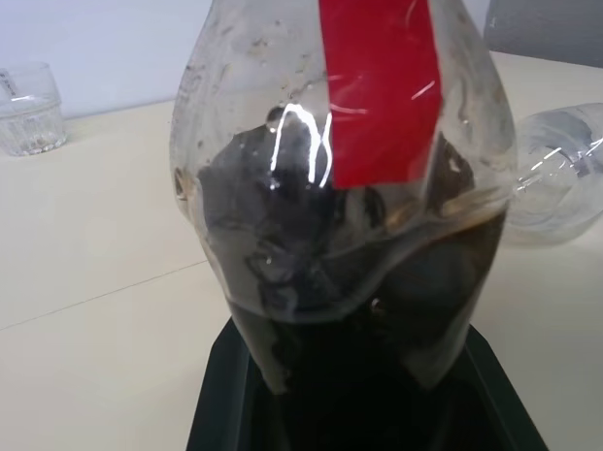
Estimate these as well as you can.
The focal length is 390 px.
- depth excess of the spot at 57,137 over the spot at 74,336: 9.0 inches
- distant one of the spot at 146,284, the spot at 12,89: The spot at 12,89
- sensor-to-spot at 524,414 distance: 2.4 inches
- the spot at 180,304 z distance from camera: 8.0 inches
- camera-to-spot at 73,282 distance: 8.8 inches
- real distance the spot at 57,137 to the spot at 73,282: 10.5 inches
